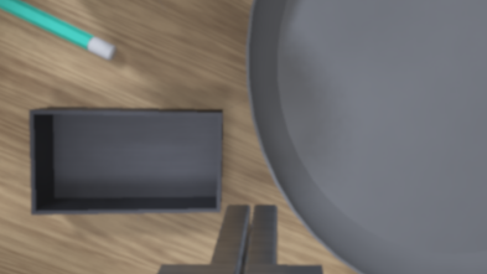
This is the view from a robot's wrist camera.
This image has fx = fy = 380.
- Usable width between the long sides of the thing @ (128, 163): 5 centimetres
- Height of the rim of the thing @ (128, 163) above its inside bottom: 2 centimetres
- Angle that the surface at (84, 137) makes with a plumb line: 90°
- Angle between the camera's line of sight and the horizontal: 81°
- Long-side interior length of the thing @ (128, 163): 8 centimetres
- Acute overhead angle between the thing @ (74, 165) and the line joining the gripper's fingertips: 2°
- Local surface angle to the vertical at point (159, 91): 90°
